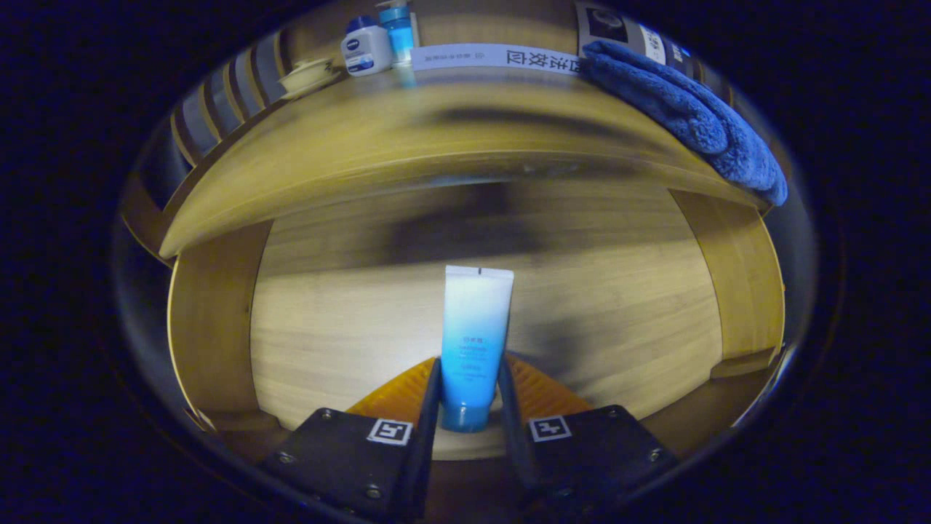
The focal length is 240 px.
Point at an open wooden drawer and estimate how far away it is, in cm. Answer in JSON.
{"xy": [619, 321], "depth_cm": 15.2}
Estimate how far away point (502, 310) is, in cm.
12.2
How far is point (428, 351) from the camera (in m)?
0.153
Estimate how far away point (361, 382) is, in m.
0.145
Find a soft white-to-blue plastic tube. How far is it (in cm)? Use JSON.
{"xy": [473, 342], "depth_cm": 12.3}
